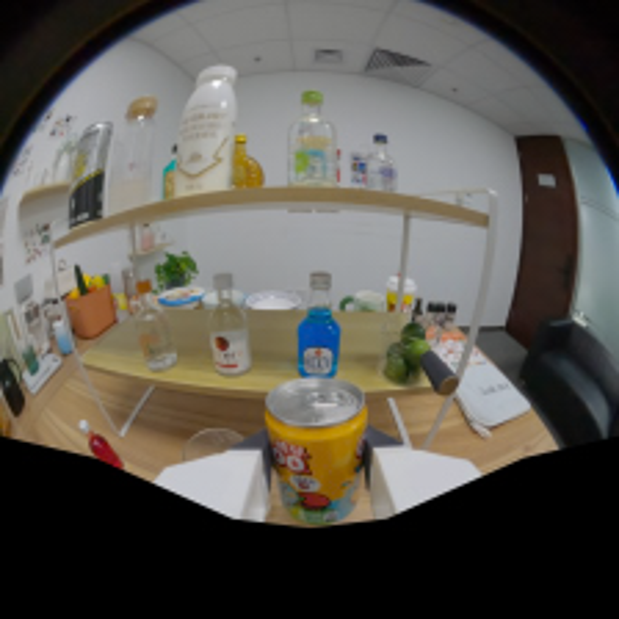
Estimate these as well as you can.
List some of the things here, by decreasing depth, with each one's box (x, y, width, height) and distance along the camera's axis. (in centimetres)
green potted plant: [155, 251, 44, 39]; 128.7 cm
clear glass bottle: [232, 133, 33, 55]; 25.2 cm
clear glass bottle: [368, 133, 30, 58]; 24.5 cm
glass jar with limes: [381, 323, 50, 61]; 21.2 cm
clear glass bottle: [135, 279, 42, 91]; 20.8 cm
blue liquid bottle: [298, 271, 42, 108]; 20.7 cm
clear glass bottle: [210, 274, 41, 102]; 20.6 cm
clear glass bottle: [287, 91, 50, 94]; 14.4 cm
white bottle: [174, 66, 64, 130]; 14.0 cm

